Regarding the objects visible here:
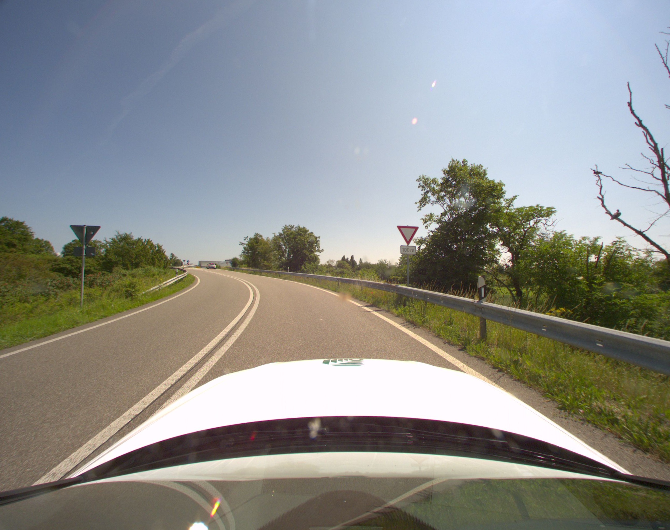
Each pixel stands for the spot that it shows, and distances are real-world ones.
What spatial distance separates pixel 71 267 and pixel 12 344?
1575 inches

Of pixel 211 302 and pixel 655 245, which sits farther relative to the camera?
pixel 211 302

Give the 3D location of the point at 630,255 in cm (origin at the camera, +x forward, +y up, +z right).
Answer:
(615, 19, 713)

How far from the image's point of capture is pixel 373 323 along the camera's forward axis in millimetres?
6545

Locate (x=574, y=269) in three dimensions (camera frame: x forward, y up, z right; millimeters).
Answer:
(6997, -151, 6549)

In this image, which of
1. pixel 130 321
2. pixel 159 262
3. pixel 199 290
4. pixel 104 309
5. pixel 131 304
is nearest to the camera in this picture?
pixel 130 321

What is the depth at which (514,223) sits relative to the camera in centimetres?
885

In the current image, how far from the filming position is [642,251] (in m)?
5.97

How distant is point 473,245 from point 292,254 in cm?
3233

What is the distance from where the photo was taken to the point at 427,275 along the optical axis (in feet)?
36.5

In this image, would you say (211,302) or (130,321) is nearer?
(130,321)

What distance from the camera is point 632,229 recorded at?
5.93m

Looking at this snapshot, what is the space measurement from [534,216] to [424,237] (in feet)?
17.4

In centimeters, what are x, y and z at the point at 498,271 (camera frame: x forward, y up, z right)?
(873, -29, 553)

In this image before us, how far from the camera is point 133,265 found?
1205 inches

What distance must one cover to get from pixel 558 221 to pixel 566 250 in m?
2.00

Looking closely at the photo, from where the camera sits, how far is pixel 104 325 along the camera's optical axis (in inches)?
269

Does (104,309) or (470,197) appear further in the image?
(470,197)

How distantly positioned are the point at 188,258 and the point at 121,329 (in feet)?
231

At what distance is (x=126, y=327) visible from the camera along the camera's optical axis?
676cm

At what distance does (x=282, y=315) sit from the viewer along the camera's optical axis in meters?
7.83

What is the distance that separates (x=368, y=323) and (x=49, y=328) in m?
8.02

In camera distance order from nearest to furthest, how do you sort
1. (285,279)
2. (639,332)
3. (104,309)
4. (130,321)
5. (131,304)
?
(639,332) → (130,321) → (104,309) → (131,304) → (285,279)
